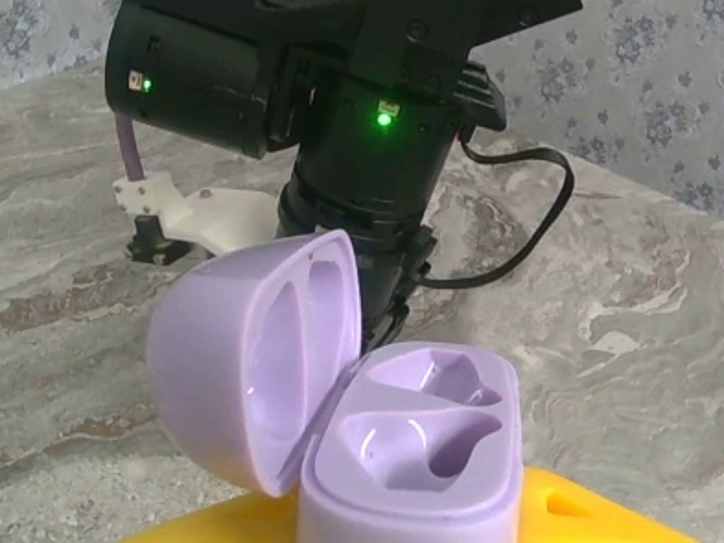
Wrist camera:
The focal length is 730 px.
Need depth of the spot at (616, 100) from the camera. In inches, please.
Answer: roughly 27.6 in
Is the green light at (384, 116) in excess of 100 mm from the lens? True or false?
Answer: true
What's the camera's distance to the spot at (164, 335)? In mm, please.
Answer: roughly 68 mm
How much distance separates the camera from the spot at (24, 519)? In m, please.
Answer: roughly 0.325 m
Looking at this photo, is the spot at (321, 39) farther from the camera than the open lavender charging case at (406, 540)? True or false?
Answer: true
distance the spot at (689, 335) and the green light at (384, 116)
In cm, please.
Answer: roughly 34.3 cm
